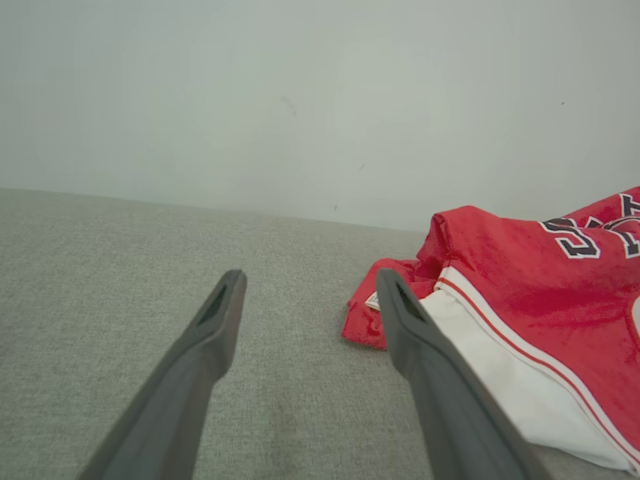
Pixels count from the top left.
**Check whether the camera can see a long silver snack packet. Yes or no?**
no

**Is the spot at <420, 73> nearer than 400 mm to the camera or not? Yes or no?**
no

**From this vantage point, how far off is the jersey at <541, 314>? Don't guess: give 'n/a' if it isn't shown.**
222 mm

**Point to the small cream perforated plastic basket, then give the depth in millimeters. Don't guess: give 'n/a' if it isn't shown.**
n/a

